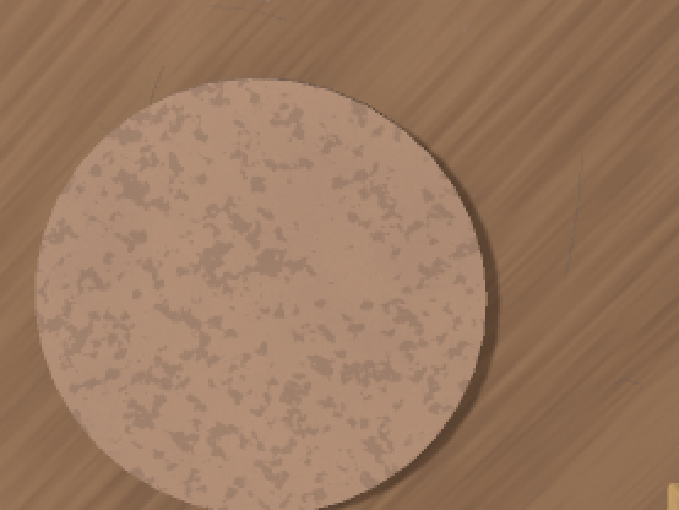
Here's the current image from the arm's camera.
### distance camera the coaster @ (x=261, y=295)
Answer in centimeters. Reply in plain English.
About 24.4cm.

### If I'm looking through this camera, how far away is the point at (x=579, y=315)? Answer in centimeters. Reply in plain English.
Somewhere near 25.0cm.

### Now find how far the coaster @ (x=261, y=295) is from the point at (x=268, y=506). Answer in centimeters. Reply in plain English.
Around 4.9cm, point to point.

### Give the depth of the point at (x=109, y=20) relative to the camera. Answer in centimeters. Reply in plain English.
Estimated at 23.2cm.

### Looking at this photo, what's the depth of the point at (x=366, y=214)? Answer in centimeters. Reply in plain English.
24.0cm, roughly.

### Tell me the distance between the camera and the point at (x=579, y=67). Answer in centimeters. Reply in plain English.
23.7cm or so.

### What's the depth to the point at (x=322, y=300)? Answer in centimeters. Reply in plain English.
It's roughly 24.4cm from the lens.

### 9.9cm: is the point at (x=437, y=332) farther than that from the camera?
Yes.

